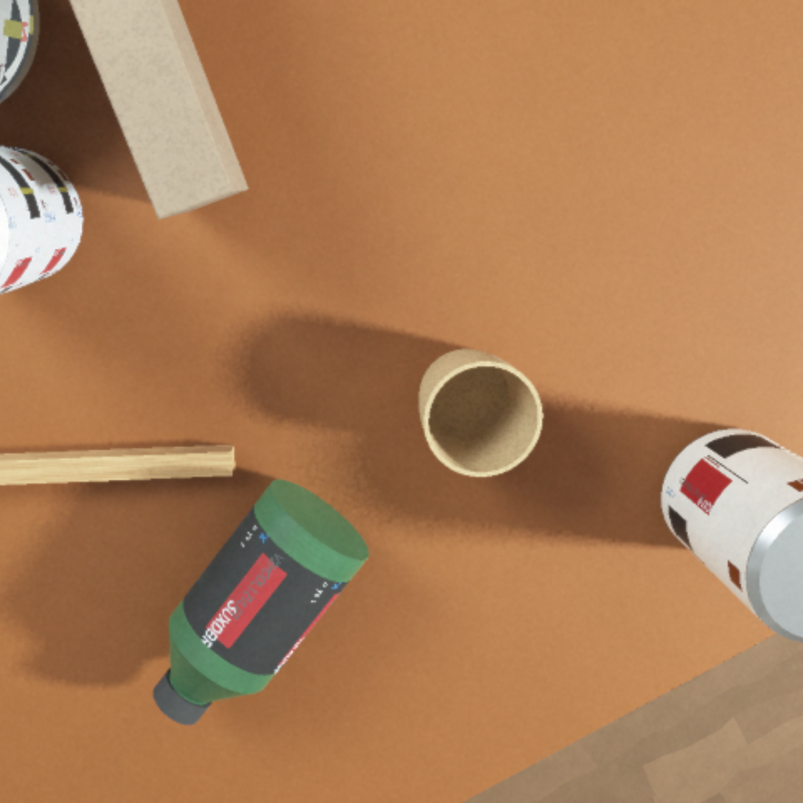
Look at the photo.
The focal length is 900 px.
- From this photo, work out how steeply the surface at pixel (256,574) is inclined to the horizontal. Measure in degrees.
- about 28 deg
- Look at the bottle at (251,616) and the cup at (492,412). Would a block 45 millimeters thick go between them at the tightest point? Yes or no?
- yes
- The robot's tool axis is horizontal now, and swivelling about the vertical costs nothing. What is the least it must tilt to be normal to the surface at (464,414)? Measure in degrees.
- about 90 deg
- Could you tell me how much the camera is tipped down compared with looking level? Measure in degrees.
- about 75 deg
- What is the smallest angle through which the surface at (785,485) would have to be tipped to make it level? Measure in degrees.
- about 90 deg
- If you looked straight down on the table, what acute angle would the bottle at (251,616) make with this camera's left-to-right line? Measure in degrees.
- about 52 deg
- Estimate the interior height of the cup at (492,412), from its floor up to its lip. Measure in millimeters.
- about 52 millimeters
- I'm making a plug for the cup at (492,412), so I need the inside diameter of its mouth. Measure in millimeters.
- about 53 millimeters
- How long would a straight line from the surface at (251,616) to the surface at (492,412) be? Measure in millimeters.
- about 167 millimeters
